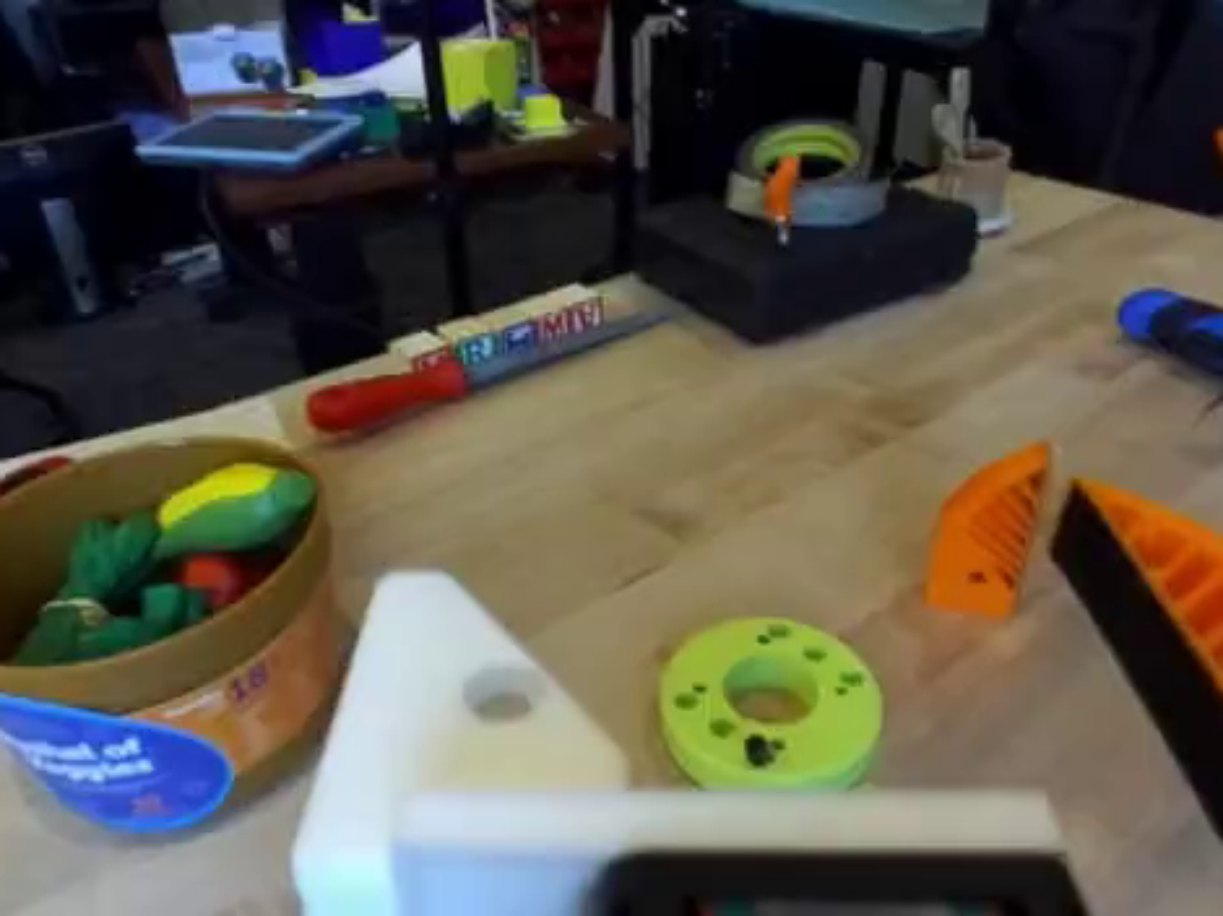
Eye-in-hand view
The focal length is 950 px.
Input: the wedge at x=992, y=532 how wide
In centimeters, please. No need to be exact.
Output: 4 centimeters
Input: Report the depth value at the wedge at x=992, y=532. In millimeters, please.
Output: 425 millimeters
